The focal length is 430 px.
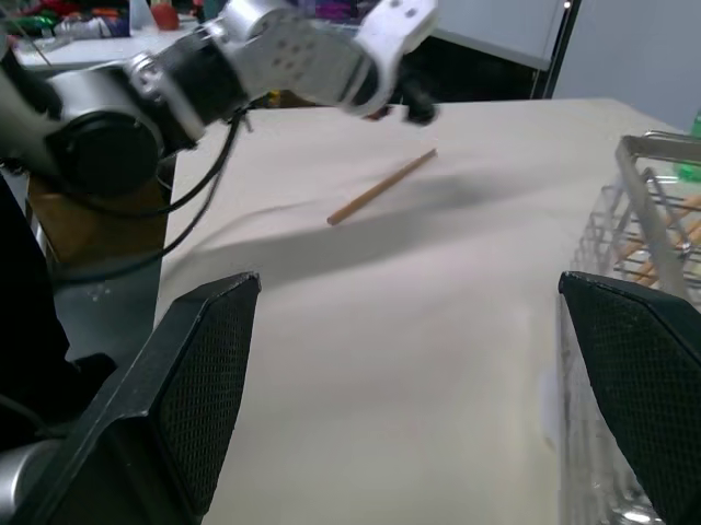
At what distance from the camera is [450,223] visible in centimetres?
44.5

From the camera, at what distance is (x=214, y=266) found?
372 mm

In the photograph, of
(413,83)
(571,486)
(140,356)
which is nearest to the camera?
(140,356)

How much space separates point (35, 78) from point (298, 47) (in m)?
0.161

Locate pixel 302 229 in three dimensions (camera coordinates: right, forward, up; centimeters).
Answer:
(-4.3, 42.2, 3.5)

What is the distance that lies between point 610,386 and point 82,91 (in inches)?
11.63

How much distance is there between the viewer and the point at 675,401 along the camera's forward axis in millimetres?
64

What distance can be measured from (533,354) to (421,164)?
0.313m

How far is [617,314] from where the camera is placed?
0.080 m

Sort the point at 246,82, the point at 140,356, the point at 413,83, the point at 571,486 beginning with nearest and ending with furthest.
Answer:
1. the point at 140,356
2. the point at 571,486
3. the point at 246,82
4. the point at 413,83

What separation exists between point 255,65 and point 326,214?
184mm

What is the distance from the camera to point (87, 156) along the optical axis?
25.0 cm

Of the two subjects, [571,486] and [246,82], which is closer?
[571,486]

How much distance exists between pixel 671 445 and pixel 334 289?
295mm

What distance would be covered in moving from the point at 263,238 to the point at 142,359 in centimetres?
34.8

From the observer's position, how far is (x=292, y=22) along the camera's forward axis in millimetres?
287

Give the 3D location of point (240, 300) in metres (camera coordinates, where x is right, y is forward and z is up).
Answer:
(-0.022, 0.089, -0.007)

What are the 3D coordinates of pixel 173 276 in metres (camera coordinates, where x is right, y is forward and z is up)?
(-0.145, 0.360, -0.009)

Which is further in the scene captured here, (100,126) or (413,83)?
(413,83)

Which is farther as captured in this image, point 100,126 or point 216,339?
point 100,126

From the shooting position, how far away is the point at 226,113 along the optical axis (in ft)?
0.993

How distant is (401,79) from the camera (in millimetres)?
377

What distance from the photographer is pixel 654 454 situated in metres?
0.068
